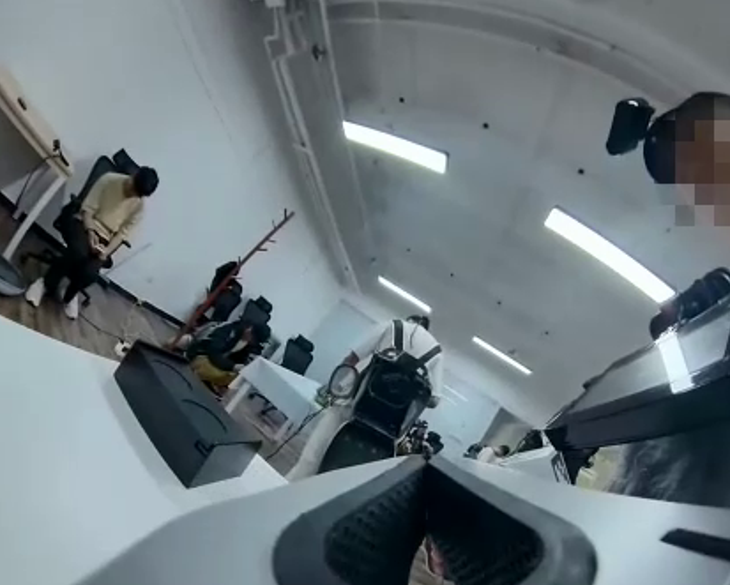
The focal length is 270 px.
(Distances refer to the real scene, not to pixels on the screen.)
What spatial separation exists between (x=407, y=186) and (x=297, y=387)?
3210mm

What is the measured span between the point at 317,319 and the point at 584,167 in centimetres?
556.7

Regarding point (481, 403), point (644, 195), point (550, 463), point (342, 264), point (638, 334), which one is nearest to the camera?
point (550, 463)

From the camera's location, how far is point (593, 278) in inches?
98.31

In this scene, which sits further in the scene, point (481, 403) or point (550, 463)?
point (481, 403)

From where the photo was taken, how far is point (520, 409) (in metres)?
4.166

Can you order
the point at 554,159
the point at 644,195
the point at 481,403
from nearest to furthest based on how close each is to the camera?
the point at 644,195
the point at 554,159
the point at 481,403

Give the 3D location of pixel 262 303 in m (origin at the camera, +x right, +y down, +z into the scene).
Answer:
(-1.684, 0.154, 4.407)

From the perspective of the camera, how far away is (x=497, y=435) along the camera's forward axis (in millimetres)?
4033

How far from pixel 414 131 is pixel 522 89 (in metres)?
1.415

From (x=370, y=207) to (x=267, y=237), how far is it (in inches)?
127.40

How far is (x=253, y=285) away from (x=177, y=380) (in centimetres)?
419.9

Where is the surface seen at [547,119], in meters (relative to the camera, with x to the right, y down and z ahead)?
(1.458, -1.555, 1.767)

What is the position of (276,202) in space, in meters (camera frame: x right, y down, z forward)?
(-1.289, -1.298, 3.855)

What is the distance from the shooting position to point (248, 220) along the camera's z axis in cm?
365.1

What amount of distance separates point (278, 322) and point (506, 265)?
13.852 ft

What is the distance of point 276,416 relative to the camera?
322.1 centimetres

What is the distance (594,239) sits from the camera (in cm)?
151.3

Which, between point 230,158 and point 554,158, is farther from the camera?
point 230,158

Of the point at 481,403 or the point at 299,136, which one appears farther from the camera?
the point at 481,403

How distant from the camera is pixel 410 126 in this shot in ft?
9.621

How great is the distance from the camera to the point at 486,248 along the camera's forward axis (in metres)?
3.602

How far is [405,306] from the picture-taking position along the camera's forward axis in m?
5.471
